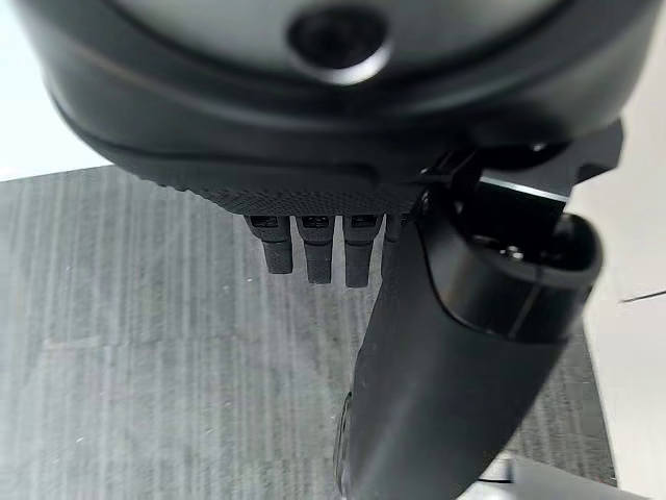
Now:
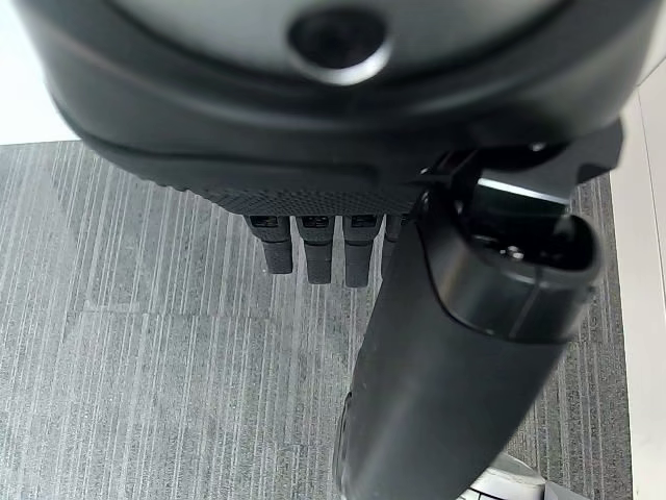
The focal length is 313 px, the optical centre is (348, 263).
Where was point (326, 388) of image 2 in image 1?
[302, 398]
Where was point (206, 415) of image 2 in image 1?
[181, 442]
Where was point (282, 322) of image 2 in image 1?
[250, 337]
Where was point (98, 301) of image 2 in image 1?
[56, 339]
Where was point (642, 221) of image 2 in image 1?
[585, 196]
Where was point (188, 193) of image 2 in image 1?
[141, 218]
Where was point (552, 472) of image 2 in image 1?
[534, 451]
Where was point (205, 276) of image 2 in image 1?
[166, 300]
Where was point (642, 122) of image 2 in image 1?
hidden
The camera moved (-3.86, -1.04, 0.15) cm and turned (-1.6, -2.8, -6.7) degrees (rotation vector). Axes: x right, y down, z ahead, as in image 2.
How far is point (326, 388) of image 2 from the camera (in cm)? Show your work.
Match in image 1: (302, 398)
Lens distortion: small
With the camera's turn undone = (302, 398) rotated by (1.6, 2.8, 6.7) degrees = (303, 382)
Disparity in x = 303 - 326 = -23 px
Pixels from centre = 303 - 348 = -45 px
Depth = (focal length * move right - pixels from centre * move ahead) / disparity = (313 * (-3.86) - (-45) * 0.15) / (-23) = (-1208.18 - (-6.75)) / (-23) = -1201.43 / (-23) = 52.2 cm
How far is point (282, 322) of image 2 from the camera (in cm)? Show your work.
Match in image 1: (250, 337)
Lens distortion: small
With the camera's turn undone = (250, 337) rotated by (1.6, 2.8, 6.7) degrees = (260, 316)
Disparity in x = 260 - 282 = -22 px
Pixels from centre = 260 - 348 = -88 px
Depth = (focal length * move right - pixels from centre * move ahead) / disparity = (313 * (-3.86) - (-88) * 0.15) / (-22) = (-1208.18 - (-13.2)) / (-22) = -1194.98 / (-22) = 54.3 cm
